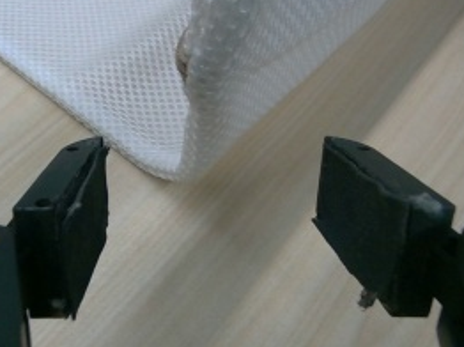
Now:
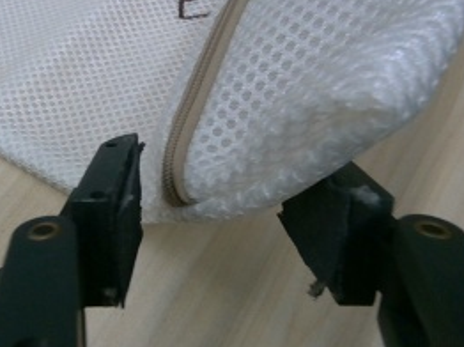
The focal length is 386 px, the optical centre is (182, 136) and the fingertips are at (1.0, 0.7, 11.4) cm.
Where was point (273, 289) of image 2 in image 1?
[346, 288]
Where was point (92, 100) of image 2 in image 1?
[180, 89]
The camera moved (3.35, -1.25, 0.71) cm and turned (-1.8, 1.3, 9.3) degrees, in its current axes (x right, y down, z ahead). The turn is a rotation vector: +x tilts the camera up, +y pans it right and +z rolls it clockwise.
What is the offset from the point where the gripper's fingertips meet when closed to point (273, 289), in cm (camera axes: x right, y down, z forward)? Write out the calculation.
In image 1: (346, 288)
Lens distortion: small
Without the rotation = (346, 288) rotated by (1.8, -1.3, -9.3) degrees = (355, 246)
Parallax in x = 355 - 273 = 82 px
Pixels from centre = 355 - 182 = 173 px
Depth = (focal length * move right - pixels from centre * move ahead) / parallax = (386 * 3.35 - 173 * 0.71) / 82 = (1293.1 - 122.83) / 82 = 1170.27 / 82 = 14.3 cm
Right of the camera = (x - centre x) * depth / focal length = (273 - 182) * 14.3 / 386 = 3.4 cm
Down from the camera = (y - centre y) * depth / focal length = (289 - 136) * 14.3 / 386 = 5.7 cm
From the fingertips = (right, down, depth) - fingertips = (3.4, 5.7, 14.3) - (1.0, 0.7, 11.4) = (2.4, 5.0, 2.9) cm
Between the fingers? no
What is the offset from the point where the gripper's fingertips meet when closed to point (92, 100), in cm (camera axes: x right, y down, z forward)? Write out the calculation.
In image 1: (180, 89)
Lens distortion: small
Without the rotation = (180, 89) rotated by (1.8, -1.3, -9.3) degrees = (163, 78)
Parallax in x = 163 - 92 = 71 px
Pixels from centre = 163 - 182 = -19 px
Depth = (focal length * move right - pixels from centre * move ahead) / parallax = (386 * 3.35 - (-19) * 0.71) / 71 = (1293.1 - (-13.49)) / 71 = 1306.59 / 71 = 18.4 cm
Right of the camera = (x - centre x) * depth / focal length = (92 - 182) * 18.4 / 386 = -4.3 cm
Down from the camera = (y - centre y) * depth / focal length = (100 - 136) * 18.4 / 386 = -1.7 cm
From the fingertips = (right, down, depth) - fingertips = (-4.3, -1.7, 18.4) - (1.0, 0.7, 11.4) = (-5.3, -2.4, 7.0) cm
Between the fingers? no
